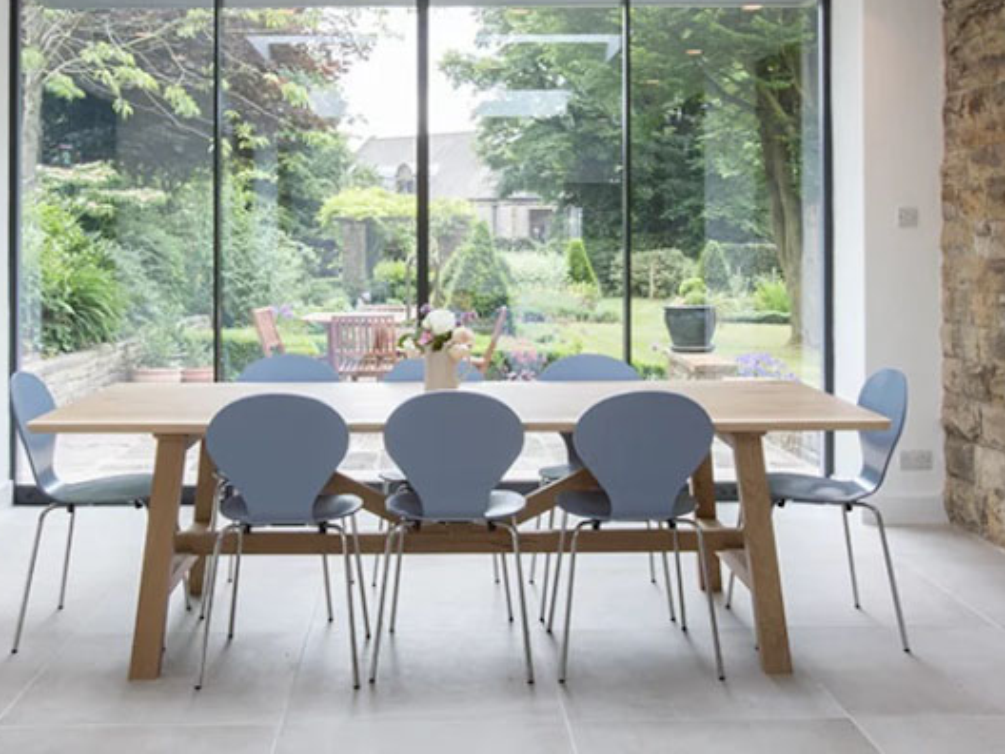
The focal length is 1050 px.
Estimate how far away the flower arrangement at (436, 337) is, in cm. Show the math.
Opposite edges: (397, 340), (475, 340)
Physical size ≈ 28.8 cm
Size in the image = 475 - 397 = 78 px
Distance = focal length × physical size / size in the image = 1050 × 28.8 / 78 = 387.7 cm
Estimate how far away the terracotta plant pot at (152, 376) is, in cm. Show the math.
Opposite edges: (130, 375), (181, 375)
Physical size ≈ 27.4 cm
Size in the image = 181 - 130 = 51 px
Distance = focal length × physical size / size in the image = 1050 × 27.4 / 51 = 564.1 cm
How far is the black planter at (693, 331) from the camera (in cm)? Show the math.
Opposite edges: (664, 323), (716, 323)
Physical size ≈ 27.8 cm
Size in the image = 716 - 664 = 52 px
Distance = focal length × physical size / size in the image = 1050 × 27.8 / 52 = 561.3 cm
